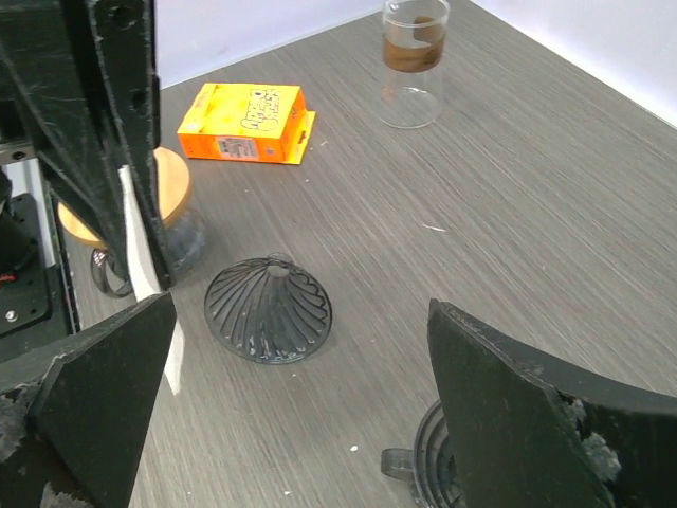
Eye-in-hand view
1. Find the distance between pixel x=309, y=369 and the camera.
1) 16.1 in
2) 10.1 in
1
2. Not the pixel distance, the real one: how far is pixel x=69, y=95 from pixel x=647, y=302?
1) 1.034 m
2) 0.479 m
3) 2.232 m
2
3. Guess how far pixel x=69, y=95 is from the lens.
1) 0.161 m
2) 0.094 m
1
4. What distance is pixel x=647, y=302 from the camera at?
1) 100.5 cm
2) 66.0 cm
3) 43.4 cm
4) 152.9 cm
3
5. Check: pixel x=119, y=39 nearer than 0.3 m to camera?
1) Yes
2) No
1
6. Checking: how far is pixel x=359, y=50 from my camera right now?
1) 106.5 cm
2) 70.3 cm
2
